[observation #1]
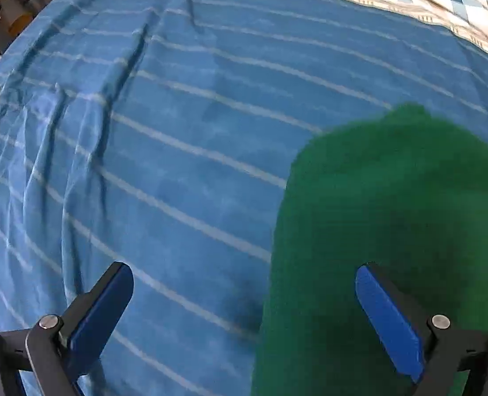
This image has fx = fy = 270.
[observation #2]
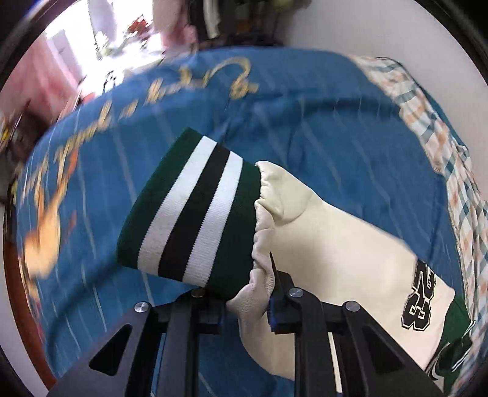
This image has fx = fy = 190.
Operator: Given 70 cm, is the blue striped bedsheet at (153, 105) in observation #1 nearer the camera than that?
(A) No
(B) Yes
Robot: B
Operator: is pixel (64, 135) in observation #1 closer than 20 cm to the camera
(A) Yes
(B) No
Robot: B
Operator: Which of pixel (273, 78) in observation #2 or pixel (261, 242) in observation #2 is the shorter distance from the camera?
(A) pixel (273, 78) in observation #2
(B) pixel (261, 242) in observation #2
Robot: B
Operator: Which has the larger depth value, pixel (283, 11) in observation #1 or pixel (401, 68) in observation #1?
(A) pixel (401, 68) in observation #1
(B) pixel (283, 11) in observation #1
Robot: B
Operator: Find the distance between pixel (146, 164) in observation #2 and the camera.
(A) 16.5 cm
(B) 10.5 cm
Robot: A
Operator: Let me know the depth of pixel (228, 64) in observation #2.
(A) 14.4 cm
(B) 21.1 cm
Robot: B
